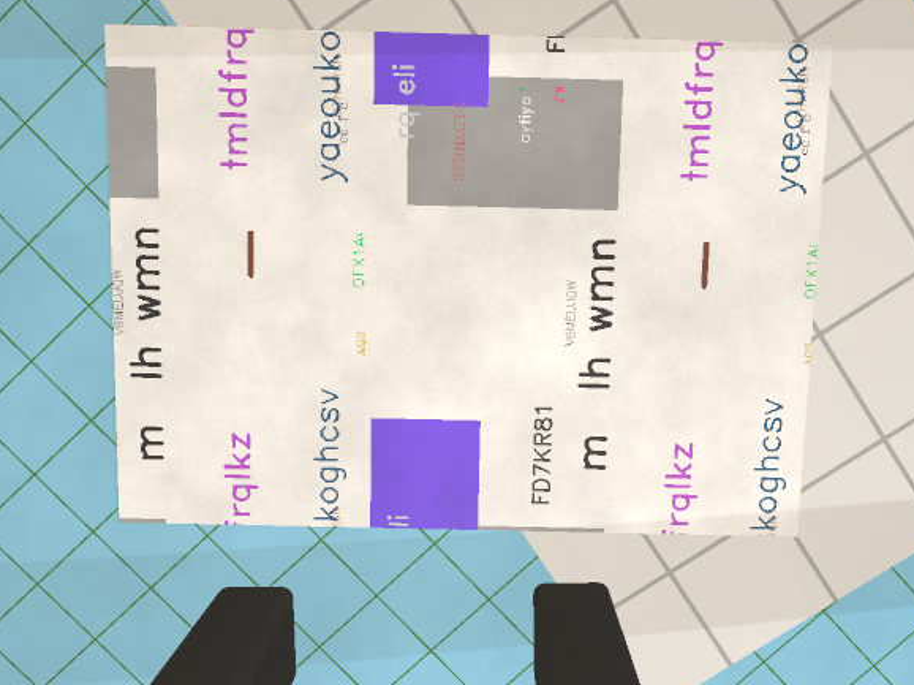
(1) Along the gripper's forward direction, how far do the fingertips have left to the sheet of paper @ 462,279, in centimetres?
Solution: 22.2 cm
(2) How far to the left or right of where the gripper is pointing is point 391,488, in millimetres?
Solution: left 33 mm
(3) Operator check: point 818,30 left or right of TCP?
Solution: right
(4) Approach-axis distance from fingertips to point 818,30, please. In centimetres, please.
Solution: 22.2 cm
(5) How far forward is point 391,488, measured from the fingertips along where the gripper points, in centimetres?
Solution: 22.3 cm
